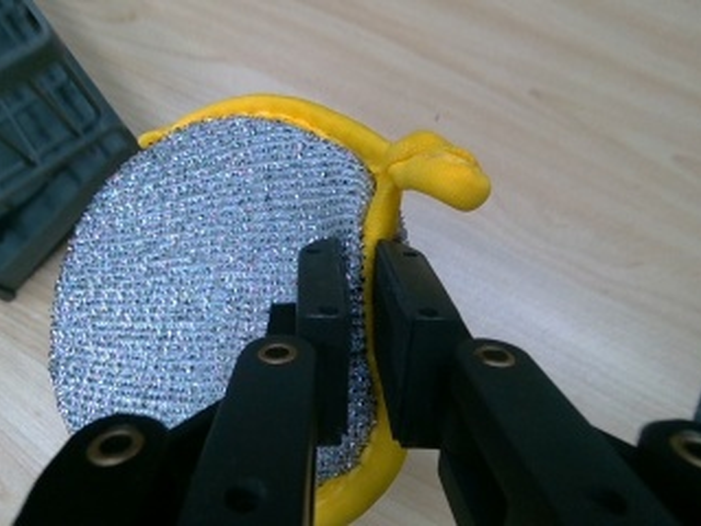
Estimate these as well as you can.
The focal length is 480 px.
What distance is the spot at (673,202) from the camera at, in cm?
23.7 cm

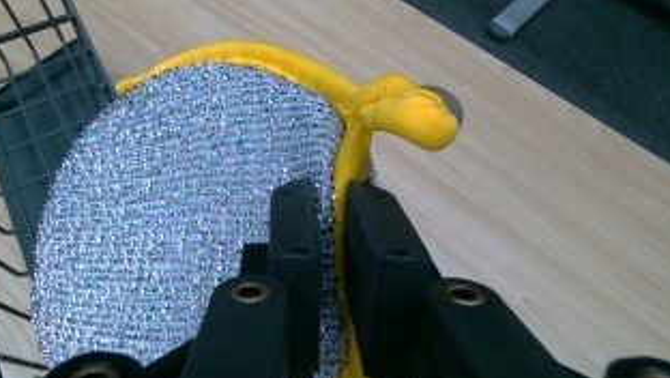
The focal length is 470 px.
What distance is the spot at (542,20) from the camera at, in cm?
139.6 cm

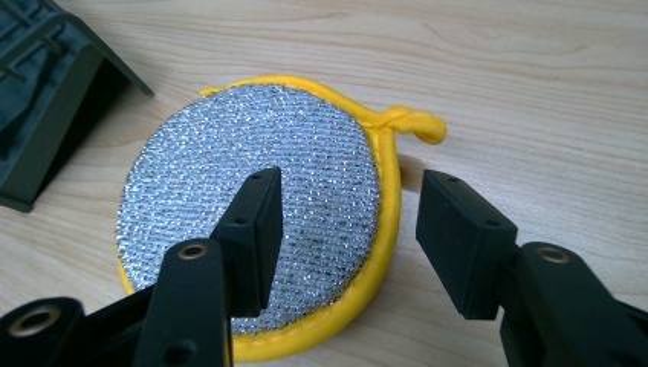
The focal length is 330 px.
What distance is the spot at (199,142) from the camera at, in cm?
13.8 cm

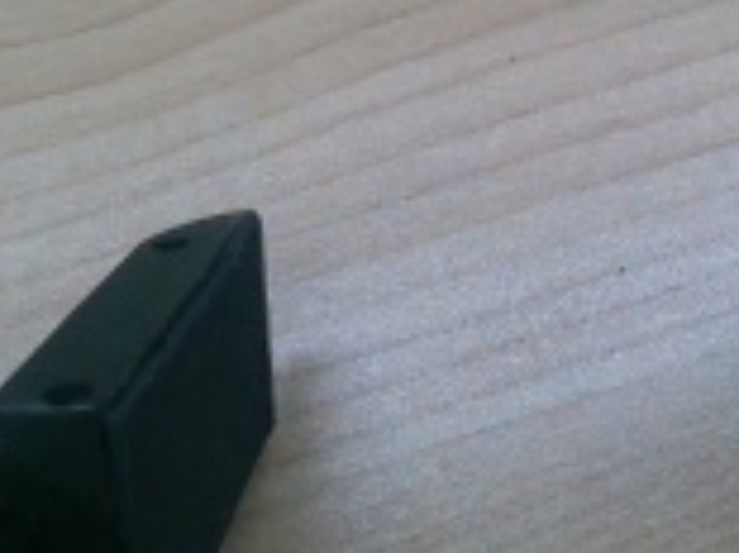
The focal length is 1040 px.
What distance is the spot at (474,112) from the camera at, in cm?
13.0 cm

